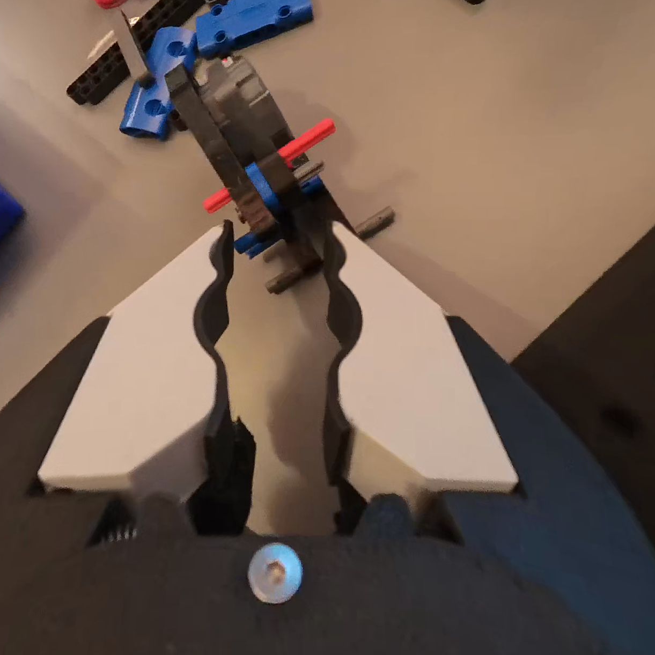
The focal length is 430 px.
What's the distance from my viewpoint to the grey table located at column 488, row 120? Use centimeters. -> 16 cm
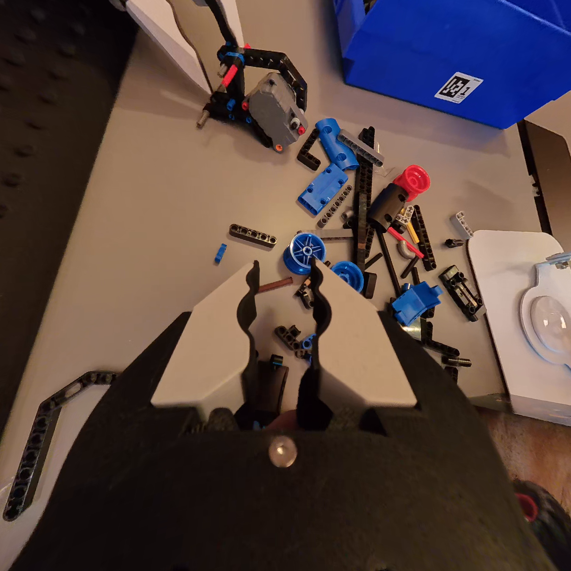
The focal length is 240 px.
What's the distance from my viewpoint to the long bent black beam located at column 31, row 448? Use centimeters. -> 13 cm
